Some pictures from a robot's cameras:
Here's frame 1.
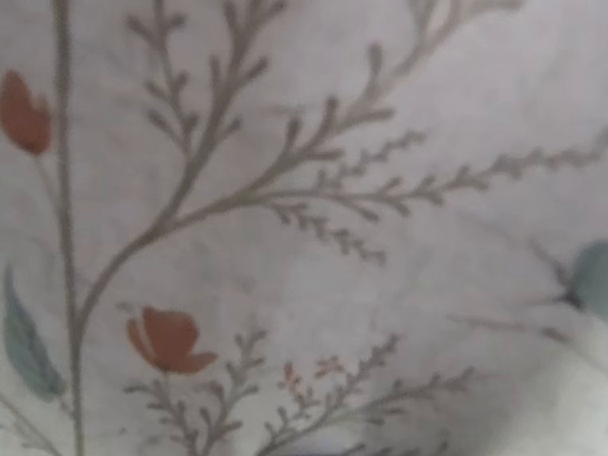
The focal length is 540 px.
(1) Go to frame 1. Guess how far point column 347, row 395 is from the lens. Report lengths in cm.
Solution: About 7.4 cm
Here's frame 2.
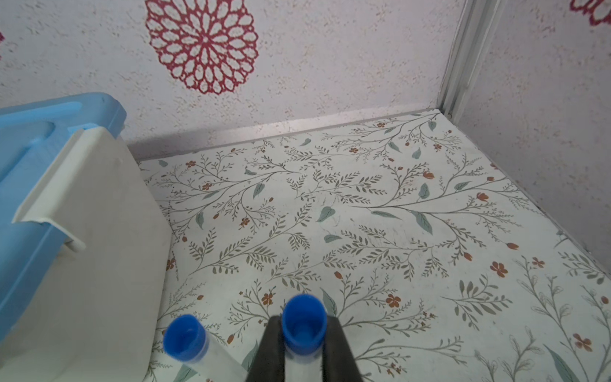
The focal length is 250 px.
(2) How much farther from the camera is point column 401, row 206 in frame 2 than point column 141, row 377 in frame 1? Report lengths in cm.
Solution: 27.2 cm
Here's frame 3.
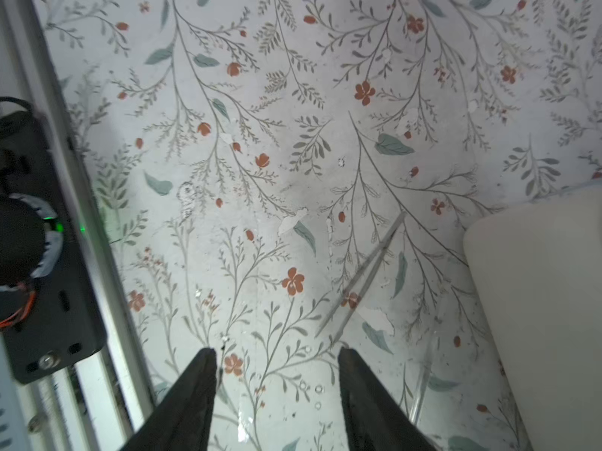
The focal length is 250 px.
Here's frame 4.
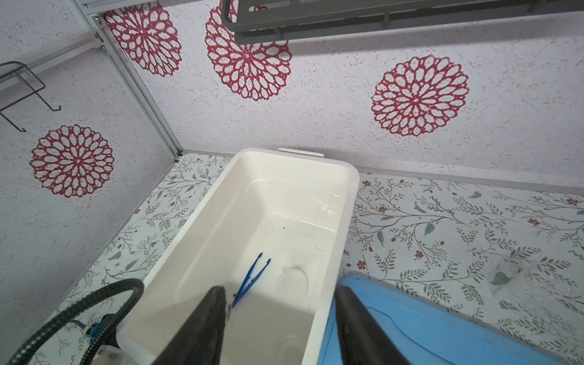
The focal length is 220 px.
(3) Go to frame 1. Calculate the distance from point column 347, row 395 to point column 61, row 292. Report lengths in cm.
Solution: About 4.1 cm
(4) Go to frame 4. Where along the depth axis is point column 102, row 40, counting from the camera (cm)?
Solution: About 52.2 cm
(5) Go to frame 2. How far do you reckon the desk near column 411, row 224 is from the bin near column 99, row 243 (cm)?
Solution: About 33.2 cm
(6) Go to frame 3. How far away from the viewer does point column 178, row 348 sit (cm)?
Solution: About 19.6 cm
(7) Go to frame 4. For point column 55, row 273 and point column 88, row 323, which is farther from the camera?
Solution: Point column 55, row 273
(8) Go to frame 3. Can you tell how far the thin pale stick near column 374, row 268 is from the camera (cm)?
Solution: About 21.4 cm
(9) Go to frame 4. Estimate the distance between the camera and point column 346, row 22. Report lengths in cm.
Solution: About 31.4 cm
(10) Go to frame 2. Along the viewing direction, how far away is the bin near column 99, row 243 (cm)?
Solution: About 19.1 cm
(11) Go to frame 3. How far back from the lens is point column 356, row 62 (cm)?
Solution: About 22.5 cm
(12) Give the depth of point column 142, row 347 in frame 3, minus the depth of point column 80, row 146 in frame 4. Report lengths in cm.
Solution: -33.5 cm
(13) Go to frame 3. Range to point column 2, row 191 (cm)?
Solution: About 17.7 cm
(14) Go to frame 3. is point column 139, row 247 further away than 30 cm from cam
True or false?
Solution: False
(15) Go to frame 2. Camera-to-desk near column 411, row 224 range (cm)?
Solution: About 32.9 cm
